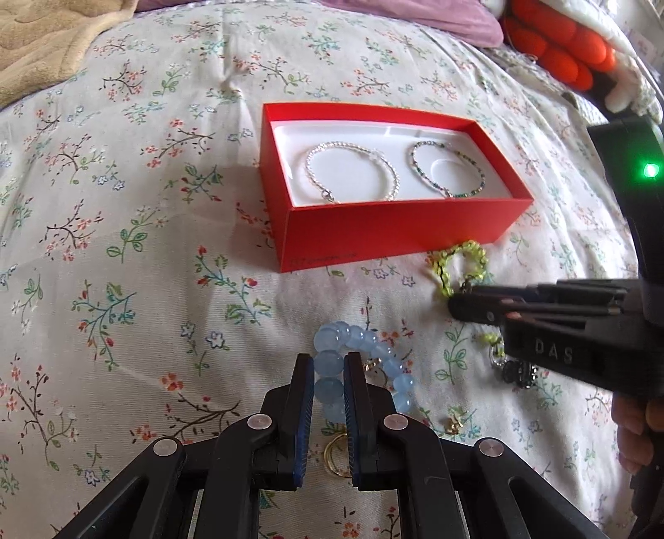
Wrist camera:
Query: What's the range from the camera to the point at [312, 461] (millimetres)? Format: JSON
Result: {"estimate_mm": 132}
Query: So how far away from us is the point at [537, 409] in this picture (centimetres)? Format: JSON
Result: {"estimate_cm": 16.7}
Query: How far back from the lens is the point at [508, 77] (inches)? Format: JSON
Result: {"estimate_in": 14.9}
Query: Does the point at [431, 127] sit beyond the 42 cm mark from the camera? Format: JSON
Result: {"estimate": false}
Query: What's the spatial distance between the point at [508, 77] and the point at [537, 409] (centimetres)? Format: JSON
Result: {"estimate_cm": 51.6}
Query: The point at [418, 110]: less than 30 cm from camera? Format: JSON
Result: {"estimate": true}
